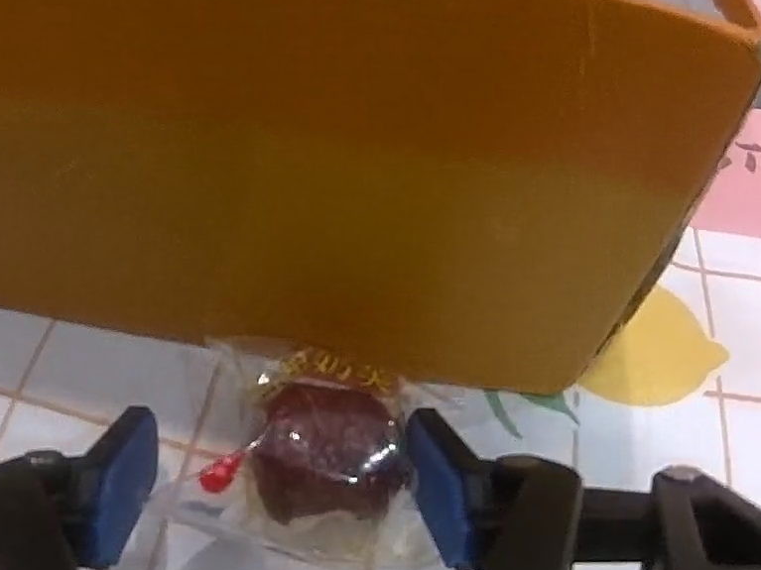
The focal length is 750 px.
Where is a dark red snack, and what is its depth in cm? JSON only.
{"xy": [323, 453], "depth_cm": 12.7}
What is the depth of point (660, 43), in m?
0.104
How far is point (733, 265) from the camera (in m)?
0.222
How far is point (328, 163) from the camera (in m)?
0.135
